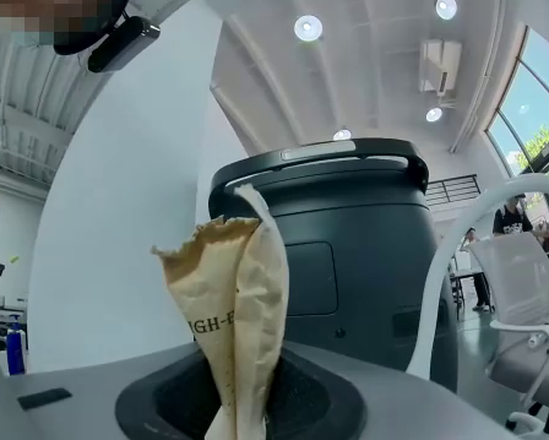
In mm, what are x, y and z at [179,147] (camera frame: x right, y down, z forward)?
(-189, -155, 344)

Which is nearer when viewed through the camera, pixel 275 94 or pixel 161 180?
pixel 161 180

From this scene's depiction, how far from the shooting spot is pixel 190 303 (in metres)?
0.064

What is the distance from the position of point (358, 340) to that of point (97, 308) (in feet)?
1.222

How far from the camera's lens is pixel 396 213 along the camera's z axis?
13.05 inches

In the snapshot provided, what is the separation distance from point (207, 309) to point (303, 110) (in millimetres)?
5998

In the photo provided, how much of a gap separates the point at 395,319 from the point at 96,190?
0.479 meters

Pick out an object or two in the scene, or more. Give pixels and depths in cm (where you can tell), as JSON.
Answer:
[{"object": "black bin", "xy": [363, 251], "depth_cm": 30.9}, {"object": "packet", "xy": [238, 300]}]

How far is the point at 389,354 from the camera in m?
0.236

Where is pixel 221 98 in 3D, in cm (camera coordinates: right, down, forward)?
(-128.4, -324.1, 441.3)

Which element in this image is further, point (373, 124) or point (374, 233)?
point (373, 124)

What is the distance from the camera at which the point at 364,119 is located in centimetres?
514.3

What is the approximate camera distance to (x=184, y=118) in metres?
0.377

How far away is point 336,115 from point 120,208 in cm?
615.9

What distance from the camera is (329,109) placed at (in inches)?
197.91

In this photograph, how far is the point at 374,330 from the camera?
255mm

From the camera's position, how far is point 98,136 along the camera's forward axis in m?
0.185

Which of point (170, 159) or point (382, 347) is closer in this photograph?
point (382, 347)
